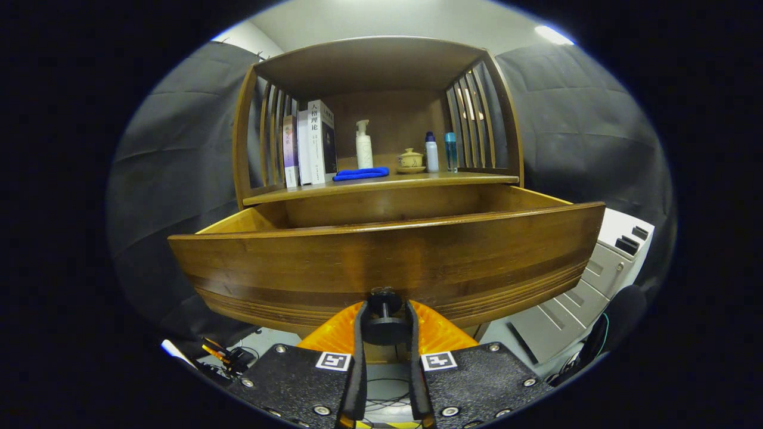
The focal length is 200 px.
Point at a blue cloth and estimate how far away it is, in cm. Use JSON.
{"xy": [348, 174], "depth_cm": 47.8}
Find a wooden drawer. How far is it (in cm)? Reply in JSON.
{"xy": [478, 249], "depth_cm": 13.3}
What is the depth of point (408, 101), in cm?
53.9
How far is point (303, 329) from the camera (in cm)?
15.3
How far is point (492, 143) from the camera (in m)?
0.361
